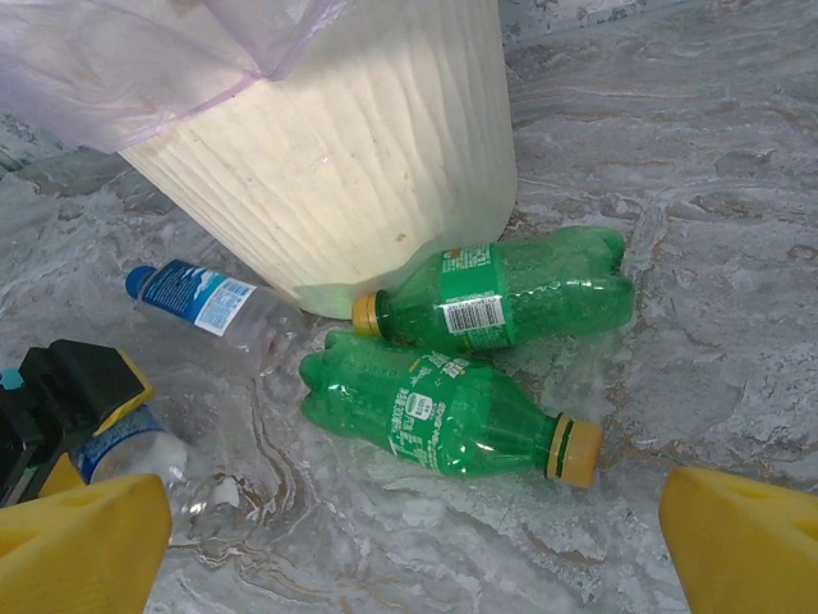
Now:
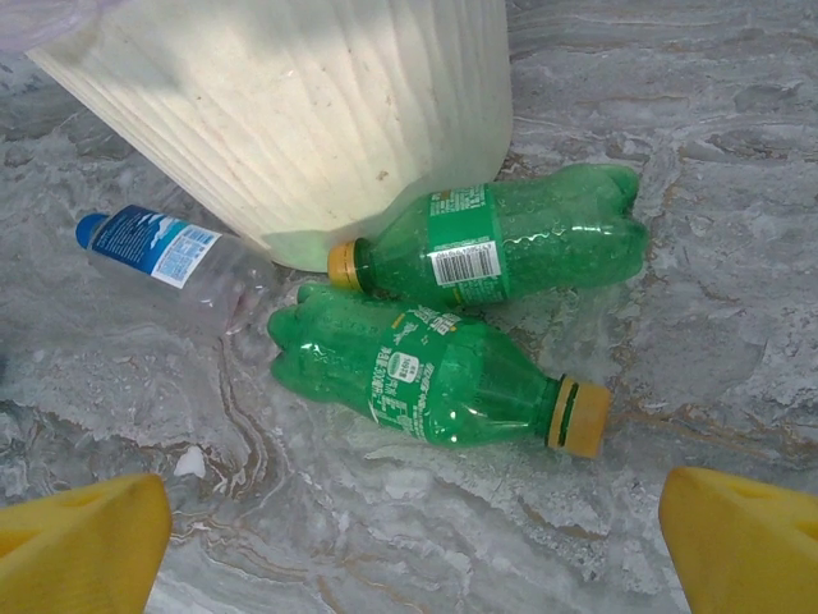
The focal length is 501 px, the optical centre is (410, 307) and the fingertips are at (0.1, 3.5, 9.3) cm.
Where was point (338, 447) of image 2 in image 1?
[360, 479]
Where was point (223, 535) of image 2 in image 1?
[255, 559]
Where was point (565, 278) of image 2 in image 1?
[563, 326]
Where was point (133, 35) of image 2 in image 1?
[202, 135]
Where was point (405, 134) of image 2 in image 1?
[420, 203]
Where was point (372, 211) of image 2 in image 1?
[391, 267]
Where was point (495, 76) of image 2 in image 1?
[499, 149]
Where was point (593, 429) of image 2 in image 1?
[587, 461]
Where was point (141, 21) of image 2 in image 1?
[210, 126]
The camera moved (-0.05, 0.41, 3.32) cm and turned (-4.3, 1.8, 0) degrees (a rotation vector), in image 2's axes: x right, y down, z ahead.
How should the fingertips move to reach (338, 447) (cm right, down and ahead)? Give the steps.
In image 1: (360, 479)
Lens distortion: small
Without the rotation = (360, 479) rotated by (4.3, -1.8, 0) degrees = (345, 438)
Parallax in y = 438 - 447 = -9 px, too small to triangulate
Depth by eye ≈ 26.7 cm
Right of the camera = (x - centre x) * depth / focal length = (338 - 410) * 26.7 / 501 = -3.8 cm
Down from the camera = (y - centre y) * depth / focal length = (447 - 307) * 26.7 / 501 = 7.5 cm
From the fingertips = (right, down, depth) - fingertips = (-3.8, 7.5, 26.7) - (0.1, 3.5, 9.3) = (-3.9, 4.0, 17.4) cm
Between the fingers? no
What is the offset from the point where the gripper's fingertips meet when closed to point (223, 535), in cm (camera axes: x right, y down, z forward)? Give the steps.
In image 1: (255, 559)
Lens distortion: small
Without the rotation = (255, 559) rotated by (4.3, -1.8, 0) degrees = (243, 516)
Parallax in x = 243 - 223 = 20 px
Pixels from centre = 243 - 410 = -167 px
Depth = (focal length * move right - pixels from centre * move ahead) / parallax = (501 * (-0.05) - (-167) * 3.32) / 20 = (-25.05 - (-554.44)) / 20 = 529.39 / 20 = 26.5 cm
Right of the camera ≈ -10.0 cm
Down from the camera ≈ 12.1 cm
From the fingertips = (right, down, depth) - fingertips = (-10.0, 12.1, 26.5) - (0.1, 3.5, 9.3) = (-10.1, 8.6, 17.2) cm
Between the fingers? no
